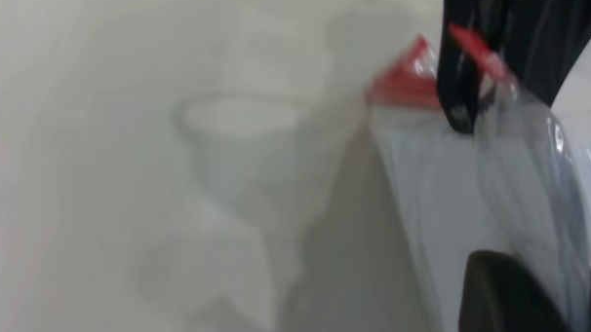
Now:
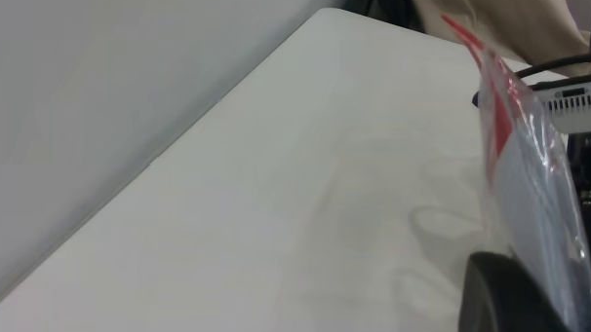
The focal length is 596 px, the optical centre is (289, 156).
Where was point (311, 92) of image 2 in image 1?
out of view
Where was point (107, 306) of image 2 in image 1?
out of view
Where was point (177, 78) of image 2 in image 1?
out of view
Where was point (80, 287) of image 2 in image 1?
out of view
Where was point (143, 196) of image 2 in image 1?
out of view
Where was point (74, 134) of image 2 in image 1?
out of view
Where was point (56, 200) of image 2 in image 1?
out of view
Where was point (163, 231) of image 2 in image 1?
out of view
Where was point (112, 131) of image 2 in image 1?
out of view
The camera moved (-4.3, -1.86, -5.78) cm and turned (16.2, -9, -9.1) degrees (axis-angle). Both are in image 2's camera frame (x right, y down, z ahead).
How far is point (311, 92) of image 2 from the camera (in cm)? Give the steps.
Match in image 1: out of view, so can't triangulate
Depth by eye ≈ 58.9 cm
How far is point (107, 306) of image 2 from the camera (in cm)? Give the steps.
Match in image 1: out of view, so can't triangulate
Depth by eye ≈ 33.4 cm
